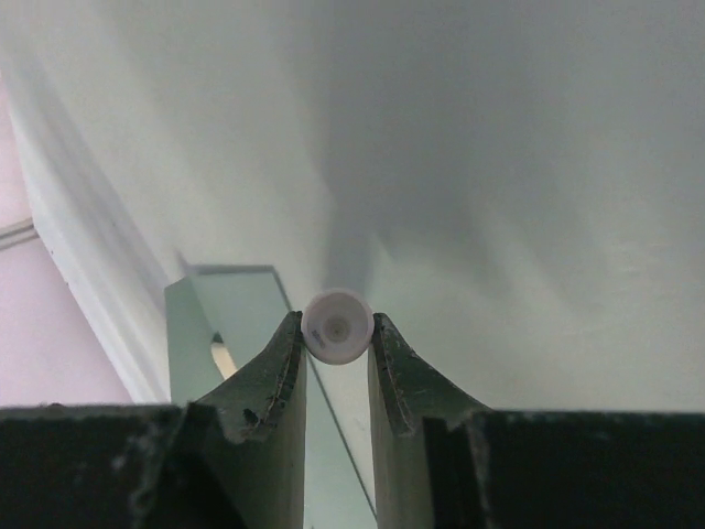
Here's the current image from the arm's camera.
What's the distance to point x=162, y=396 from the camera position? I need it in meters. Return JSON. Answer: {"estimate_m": 0.628}
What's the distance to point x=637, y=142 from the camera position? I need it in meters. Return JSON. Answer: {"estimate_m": 0.090}
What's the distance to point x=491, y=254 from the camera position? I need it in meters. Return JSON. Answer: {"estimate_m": 0.126}
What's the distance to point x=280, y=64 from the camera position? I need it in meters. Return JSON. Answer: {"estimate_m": 0.158}
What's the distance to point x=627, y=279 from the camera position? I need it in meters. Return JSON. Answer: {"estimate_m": 0.102}
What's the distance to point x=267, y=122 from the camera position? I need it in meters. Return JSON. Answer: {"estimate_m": 0.178}
